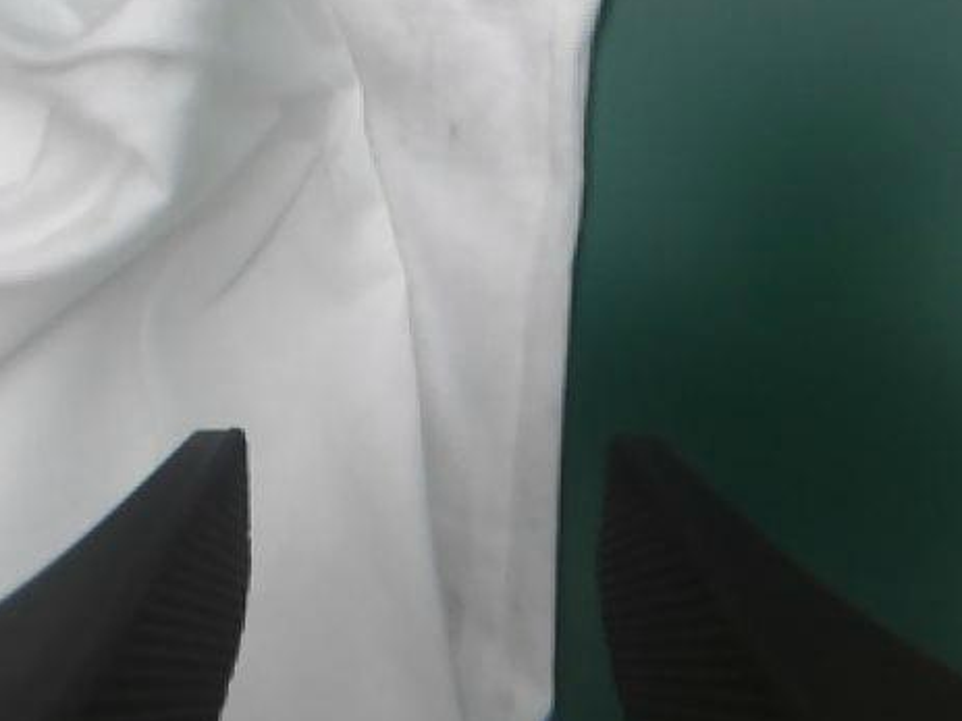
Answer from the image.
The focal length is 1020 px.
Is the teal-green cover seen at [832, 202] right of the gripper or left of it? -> For the teal-green cover seen at [832, 202], it's right.
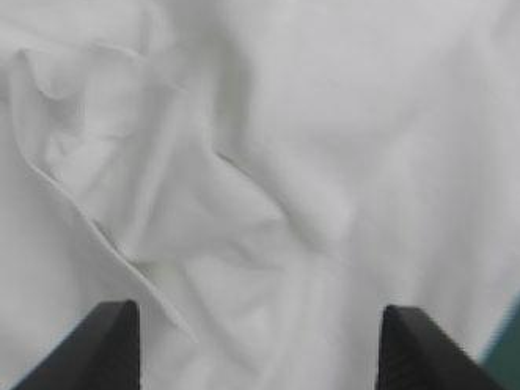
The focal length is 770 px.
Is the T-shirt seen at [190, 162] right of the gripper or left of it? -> For the T-shirt seen at [190, 162], it's left.
